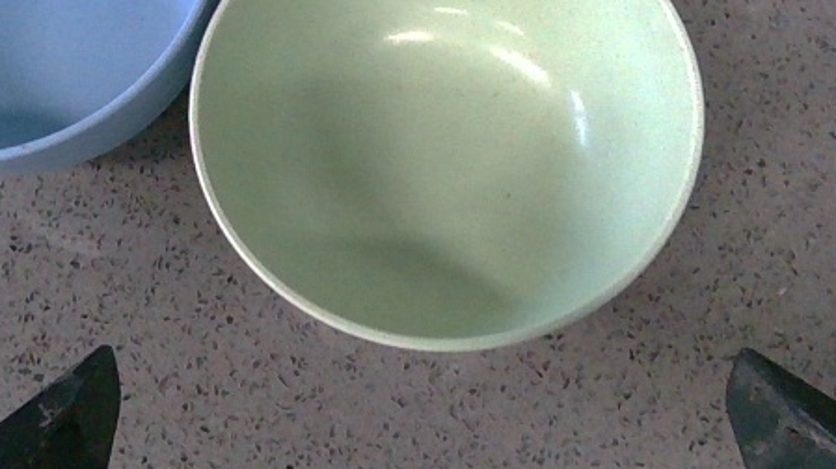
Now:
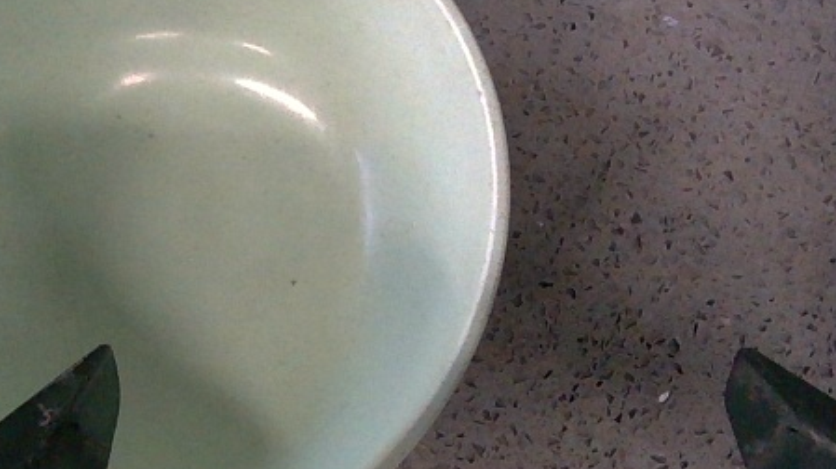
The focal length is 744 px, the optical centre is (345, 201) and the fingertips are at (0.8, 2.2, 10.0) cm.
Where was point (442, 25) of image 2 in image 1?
[654, 8]
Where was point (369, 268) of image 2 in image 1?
[570, 190]
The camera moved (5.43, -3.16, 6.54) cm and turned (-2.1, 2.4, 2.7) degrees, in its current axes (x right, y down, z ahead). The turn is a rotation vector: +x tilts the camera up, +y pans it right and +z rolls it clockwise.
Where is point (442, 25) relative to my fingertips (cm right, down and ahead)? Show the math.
Match in image 1: (654, 8)
Lens distortion: small
With the camera's turn undone = (654, 8) rotated by (2.1, -2.4, -2.7) degrees = (611, -32)
Parallax in x = 611 - 442 = 169 px
Pixels from centre = 611 - 345 = 266 px
Depth = (focal length * move right - pixels from centre * move ahead) / parallax = (744 * 5.43 - 266 * 6.54) / 169 = (4039.92 - 1739.64) / 169 = 2300.28 / 169 = 13.6 cm
Right of the camera = (x - centre x) * depth / focal length = (442 - 345) * 13.6 / 744 = 1.8 cm
Down from the camera = (y - centre y) * depth / focal length = (25 - 201) * 13.6 / 744 = -3.2 cm
Offset = (right, down, depth) - fingertips = (1.8, -3.2, 13.6) - (0.8, 2.2, 10.0) = (1.0, -5.4, 3.6) cm
Between the fingers? no
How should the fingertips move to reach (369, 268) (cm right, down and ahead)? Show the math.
Match in image 1: (570, 190)
Lens distortion: small
With the camera's turn undone = (570, 190) rotated by (2.1, -2.4, -2.7) degrees = (535, 153)
Parallax in x = 535 - 369 = 166 px
Pixels from centre = 535 - 345 = 190 px
Depth = (focal length * move right - pixels from centre * move ahead) / parallax = (744 * 5.43 - 190 * 6.54) / 166 = (4039.92 - 1242.6) / 166 = 2797.32 / 166 = 16.9 cm
Right of the camera = (x - centre x) * depth / focal length = (369 - 345) * 16.9 / 744 = 0.5 cm
Down from the camera = (y - centre y) * depth / focal length = (268 - 201) * 16.9 / 744 = 1.5 cm
Offset = (right, down, depth) - fingertips = (0.5, 1.5, 16.9) - (0.8, 2.2, 10.0) = (-0.3, -0.7, 6.9) cm
Between the fingers? no
